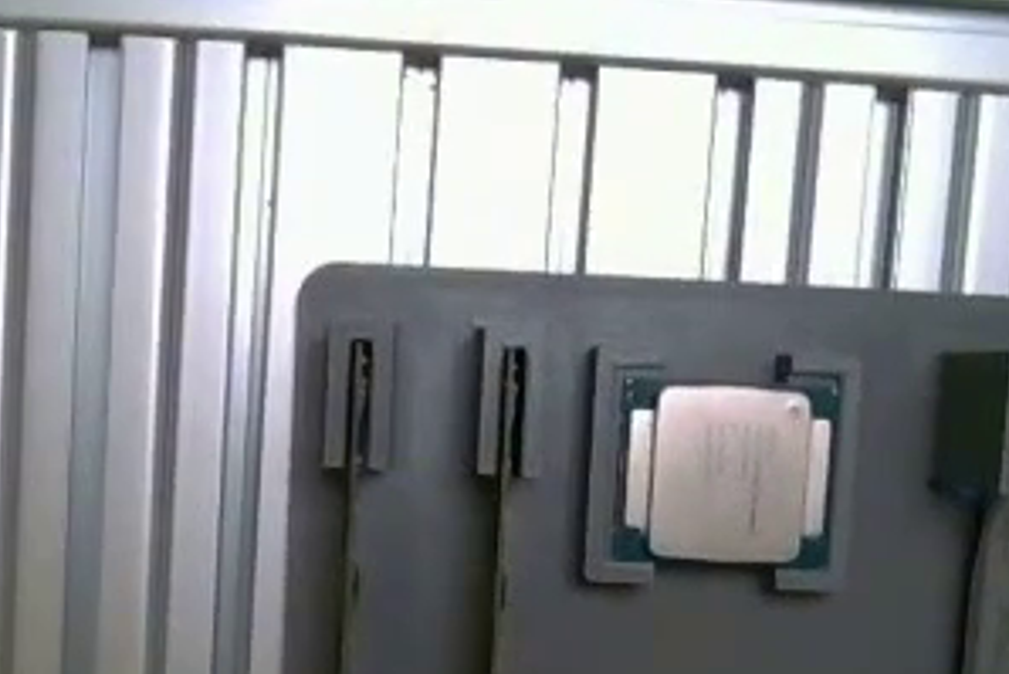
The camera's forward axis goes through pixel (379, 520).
> how far is the square silver processor chip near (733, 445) from the camera along each axis (x right, y down, z forward)? give three numbers in cm.
(8.5, -1.8, 32.2)
